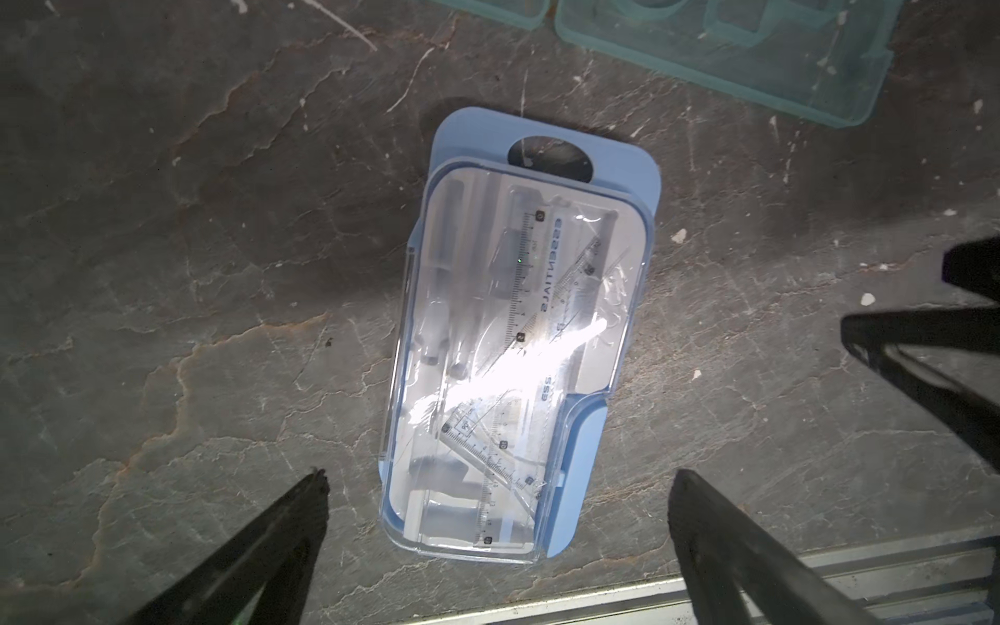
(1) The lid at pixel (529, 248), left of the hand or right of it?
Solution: right
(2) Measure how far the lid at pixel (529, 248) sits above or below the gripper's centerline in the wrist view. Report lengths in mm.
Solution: up by 38 mm
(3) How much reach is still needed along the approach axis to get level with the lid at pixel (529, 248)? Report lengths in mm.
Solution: 84 mm
